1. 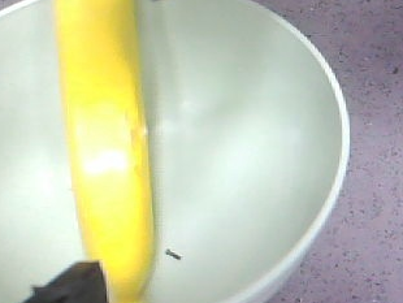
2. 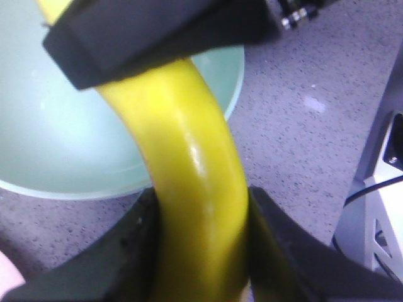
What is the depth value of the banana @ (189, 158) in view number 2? Relative to the camera, the banana @ (189, 158) in view number 2 sits at a depth of 0.092 m.
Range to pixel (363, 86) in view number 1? Pixel (363, 86) in view number 1 sits 0.414 m from the camera.
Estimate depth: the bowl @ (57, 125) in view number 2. Looking through the camera, the bowl @ (57, 125) in view number 2 is about 0.254 m away.
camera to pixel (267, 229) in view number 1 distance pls Pixel (267, 229) in view number 1 lies at roughly 0.318 m from the camera.
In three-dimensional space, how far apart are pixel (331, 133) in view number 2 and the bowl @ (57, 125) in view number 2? A string stretched from pixel (331, 133) in view number 2 to the bowl @ (57, 125) in view number 2 would measure 0.249 m.
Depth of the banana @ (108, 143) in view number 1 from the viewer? The banana @ (108, 143) in view number 1 sits 0.313 m from the camera.
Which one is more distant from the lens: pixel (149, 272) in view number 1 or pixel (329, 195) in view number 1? For pixel (149, 272) in view number 1 versus pixel (329, 195) in view number 1, the deeper object is pixel (149, 272) in view number 1.
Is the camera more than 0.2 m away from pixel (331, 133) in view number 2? Yes
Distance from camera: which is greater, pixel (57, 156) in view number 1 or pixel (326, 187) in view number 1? Of pixel (57, 156) in view number 1 and pixel (326, 187) in view number 1, the more remote from the camera is pixel (57, 156) in view number 1.
